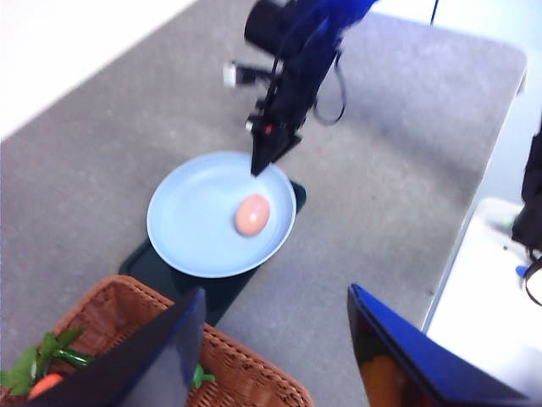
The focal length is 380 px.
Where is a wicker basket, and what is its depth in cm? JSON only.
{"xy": [246, 373], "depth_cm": 41.0}
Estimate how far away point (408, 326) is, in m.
0.097
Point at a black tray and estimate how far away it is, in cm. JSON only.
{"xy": [140, 259], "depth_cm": 55.5}
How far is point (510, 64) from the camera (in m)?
0.800
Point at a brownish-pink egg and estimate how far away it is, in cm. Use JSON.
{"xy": [252, 214], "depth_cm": 55.0}
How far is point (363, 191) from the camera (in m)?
0.614
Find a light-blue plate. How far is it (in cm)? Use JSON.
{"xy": [190, 220], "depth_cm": 58.7}
